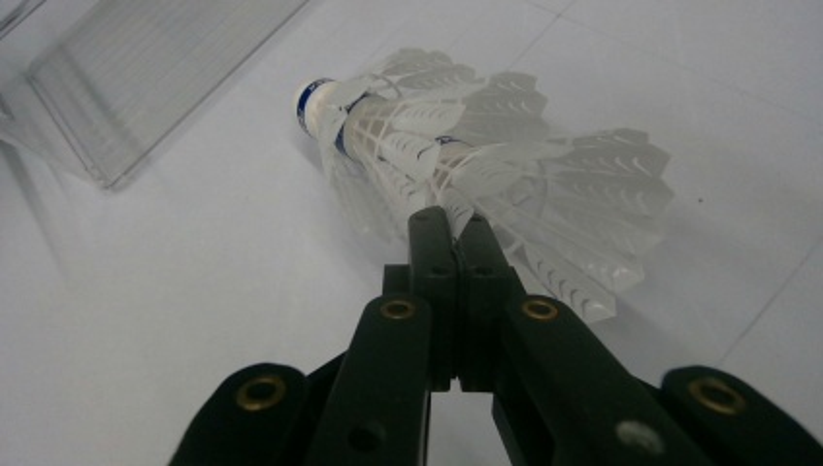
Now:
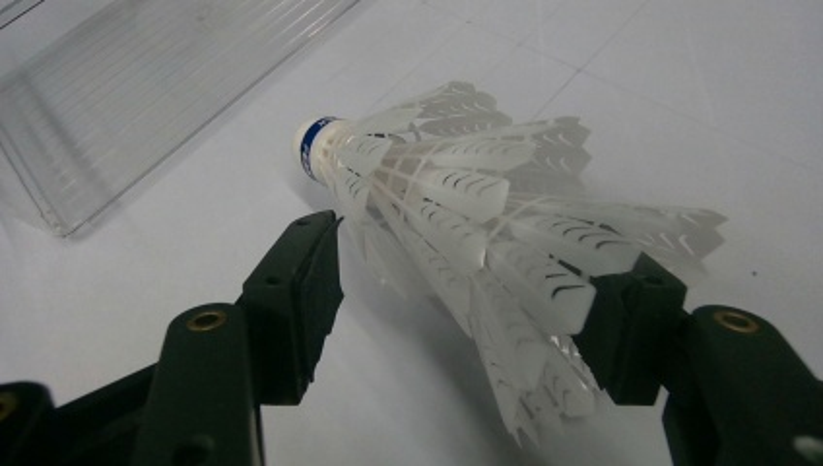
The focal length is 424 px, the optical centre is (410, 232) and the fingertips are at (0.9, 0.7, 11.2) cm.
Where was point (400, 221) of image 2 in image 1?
[375, 177]
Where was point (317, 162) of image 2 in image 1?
[310, 123]
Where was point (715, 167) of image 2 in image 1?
[680, 103]
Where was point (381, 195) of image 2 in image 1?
[361, 152]
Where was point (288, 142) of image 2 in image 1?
[289, 100]
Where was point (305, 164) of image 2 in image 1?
[302, 123]
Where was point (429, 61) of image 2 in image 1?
[418, 14]
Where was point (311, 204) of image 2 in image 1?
[308, 158]
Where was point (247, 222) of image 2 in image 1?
[256, 171]
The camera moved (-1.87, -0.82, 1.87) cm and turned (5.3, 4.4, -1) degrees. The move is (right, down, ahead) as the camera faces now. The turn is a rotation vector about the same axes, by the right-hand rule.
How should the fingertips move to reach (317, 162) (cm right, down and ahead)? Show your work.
Match in image 1: (310, 123)
Lens distortion: small
With the camera's turn undone = (310, 123) rotated by (-5.3, -4.4, 1) degrees = (279, 160)
Shift in x = 279 - 317 = -38 px
Pixels from centre = 279 - 410 = -131 px
Depth = (focal length · move right - pixels from centre · move ahead) / shift = (424 · (-1.87) - (-131) · 1.87) / (-38) = (-792.88 - (-244.97)) / (-38) = -547.91 / (-38) = 14.4 cm
Right of the camera = (x - centre x) · depth / focal length = (317 - 410) · 14.4 / 424 = -3.2 cm
Down from the camera = (y - centre y) · depth / focal length = (162 - 232) · 14.4 / 424 = -2.4 cm
From the fingertips = (right, down, depth) - fingertips = (-3.2, -2.4, 14.4) - (0.9, 0.7, 11.2) = (-4.1, -3.1, 3.2) cm
Between the fingers? no
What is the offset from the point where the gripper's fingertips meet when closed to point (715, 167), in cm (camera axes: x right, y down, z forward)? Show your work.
Match in image 1: (680, 103)
Lens distortion: small
With the camera's turn undone = (680, 103) rotated by (-5.3, -4.4, 1) degrees = (633, 154)
Shift in x = 633 - 715 = -82 px
Pixels from centre = 633 - 410 = 223 px
Depth = (focal length · move right - pixels from centre · move ahead) / shift = (424 · (-1.87) - 223 · 1.87) / (-82) = (-792.88 - 417.01) / (-82) = -1209.89 / (-82) = 14.8 cm
Right of the camera ≈ 10.8 cm
Down from the camera ≈ -2.3 cm
From the fingertips = (right, down, depth) - fingertips = (10.8, -2.3, 14.8) - (0.9, 0.7, 11.2) = (9.9, -3.0, 3.6) cm
Between the fingers? no
